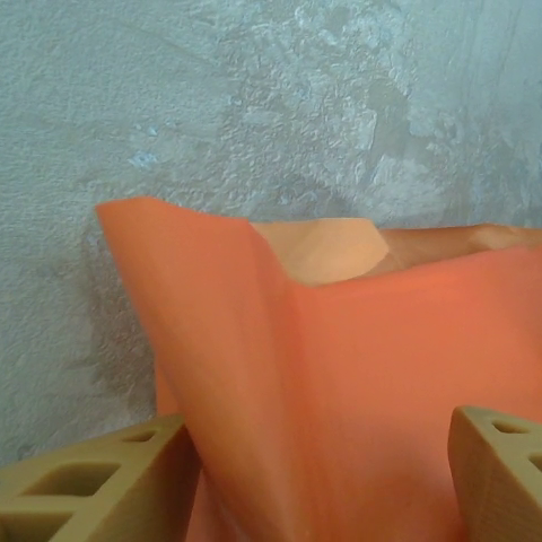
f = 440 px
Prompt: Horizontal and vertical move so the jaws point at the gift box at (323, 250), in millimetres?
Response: 1 millimetre right; 16 millimetres up.

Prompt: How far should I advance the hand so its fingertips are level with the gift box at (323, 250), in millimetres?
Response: 58 millimetres.

